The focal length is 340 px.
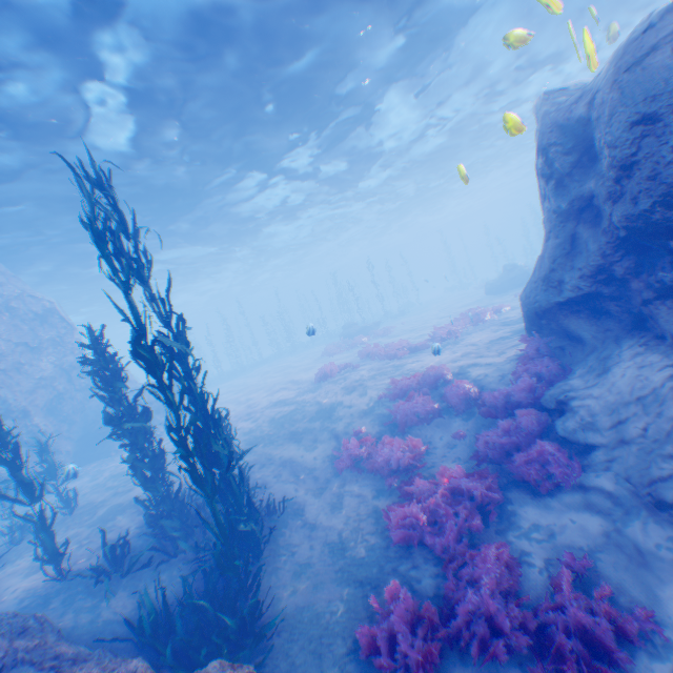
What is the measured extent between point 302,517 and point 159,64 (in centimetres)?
1435

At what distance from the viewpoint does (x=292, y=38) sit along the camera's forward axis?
11.6 m

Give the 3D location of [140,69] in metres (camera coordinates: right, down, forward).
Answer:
(-6.25, -8.50, 10.73)

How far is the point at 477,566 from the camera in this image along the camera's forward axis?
559 centimetres

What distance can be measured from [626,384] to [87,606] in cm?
1163

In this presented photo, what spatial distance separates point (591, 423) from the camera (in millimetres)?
6852

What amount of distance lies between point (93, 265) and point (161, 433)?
15.2 meters

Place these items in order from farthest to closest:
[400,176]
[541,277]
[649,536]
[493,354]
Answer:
[400,176] → [493,354] → [541,277] → [649,536]

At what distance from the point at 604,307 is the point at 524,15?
15127mm

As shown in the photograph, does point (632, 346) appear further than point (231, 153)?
No

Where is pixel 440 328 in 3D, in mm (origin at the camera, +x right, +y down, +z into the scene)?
(5627, -428, 18281)

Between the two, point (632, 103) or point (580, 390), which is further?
point (580, 390)

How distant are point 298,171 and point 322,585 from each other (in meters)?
22.1

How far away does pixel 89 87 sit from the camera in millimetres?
10727

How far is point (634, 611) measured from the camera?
4629 mm

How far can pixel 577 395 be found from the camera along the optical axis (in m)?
7.36

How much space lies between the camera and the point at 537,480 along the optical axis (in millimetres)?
6988

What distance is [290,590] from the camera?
6715mm

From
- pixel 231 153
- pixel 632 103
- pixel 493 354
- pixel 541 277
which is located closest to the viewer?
pixel 632 103

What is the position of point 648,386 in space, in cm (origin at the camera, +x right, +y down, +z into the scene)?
(579, 93, 625)

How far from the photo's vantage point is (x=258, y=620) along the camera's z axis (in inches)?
246

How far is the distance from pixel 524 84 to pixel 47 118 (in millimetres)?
25077

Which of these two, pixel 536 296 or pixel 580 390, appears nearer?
pixel 580 390
